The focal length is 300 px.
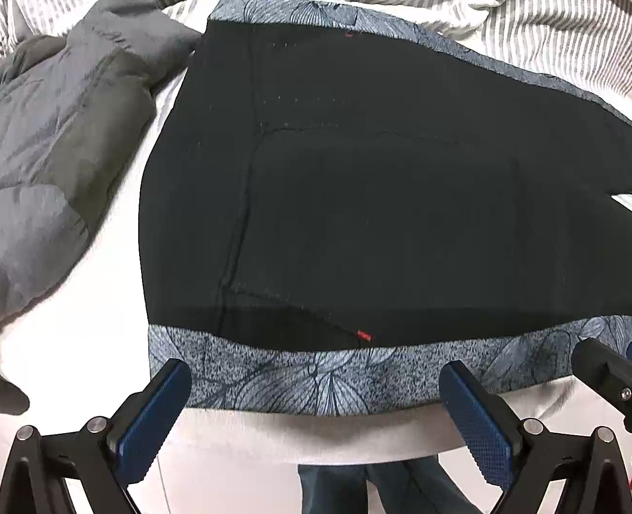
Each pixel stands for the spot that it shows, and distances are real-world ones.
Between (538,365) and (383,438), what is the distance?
0.11 metres

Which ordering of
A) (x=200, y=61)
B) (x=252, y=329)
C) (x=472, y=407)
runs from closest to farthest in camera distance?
(x=472, y=407) → (x=252, y=329) → (x=200, y=61)

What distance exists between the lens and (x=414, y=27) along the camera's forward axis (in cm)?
21.4

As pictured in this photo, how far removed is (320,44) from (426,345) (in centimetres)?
23.0

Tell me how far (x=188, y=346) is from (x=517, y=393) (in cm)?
20.6

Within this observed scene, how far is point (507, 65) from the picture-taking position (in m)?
0.23

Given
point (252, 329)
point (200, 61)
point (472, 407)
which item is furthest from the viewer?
point (200, 61)

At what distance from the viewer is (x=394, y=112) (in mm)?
183

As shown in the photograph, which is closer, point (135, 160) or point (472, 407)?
point (472, 407)

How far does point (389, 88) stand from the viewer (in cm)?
19.0

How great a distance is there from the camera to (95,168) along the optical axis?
143mm

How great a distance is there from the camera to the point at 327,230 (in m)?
0.16

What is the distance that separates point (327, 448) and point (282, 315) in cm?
8.0

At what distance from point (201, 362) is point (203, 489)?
71.9cm

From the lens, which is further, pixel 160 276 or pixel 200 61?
pixel 200 61

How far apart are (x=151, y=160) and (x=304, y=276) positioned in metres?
0.12

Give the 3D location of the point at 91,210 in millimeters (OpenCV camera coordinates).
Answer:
(-144, -32, 150)

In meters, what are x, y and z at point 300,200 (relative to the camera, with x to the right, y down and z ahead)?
(-0.008, -0.031, 0.160)

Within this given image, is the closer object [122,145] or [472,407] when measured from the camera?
[472,407]

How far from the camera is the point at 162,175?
6.17 inches

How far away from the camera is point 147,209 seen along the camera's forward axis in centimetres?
15.3

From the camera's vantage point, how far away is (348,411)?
13.9 centimetres

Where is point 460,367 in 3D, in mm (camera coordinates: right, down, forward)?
(54, 40, 96)
